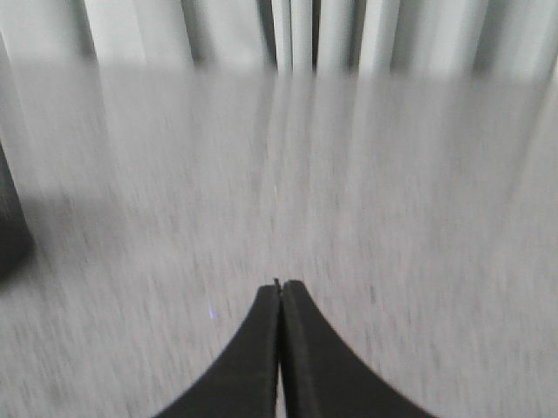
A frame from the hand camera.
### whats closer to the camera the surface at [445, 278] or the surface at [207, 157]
the surface at [445, 278]

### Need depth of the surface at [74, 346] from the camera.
19.1 centimetres.

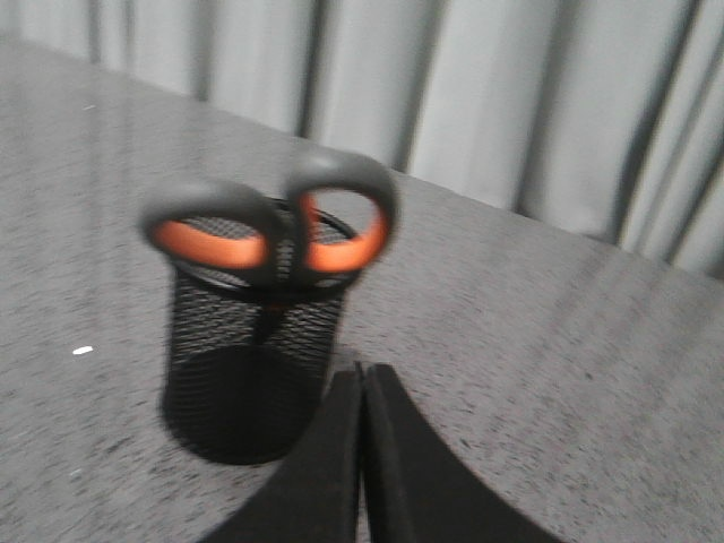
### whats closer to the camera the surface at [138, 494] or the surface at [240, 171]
the surface at [138, 494]

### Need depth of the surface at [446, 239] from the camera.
52.9 centimetres.

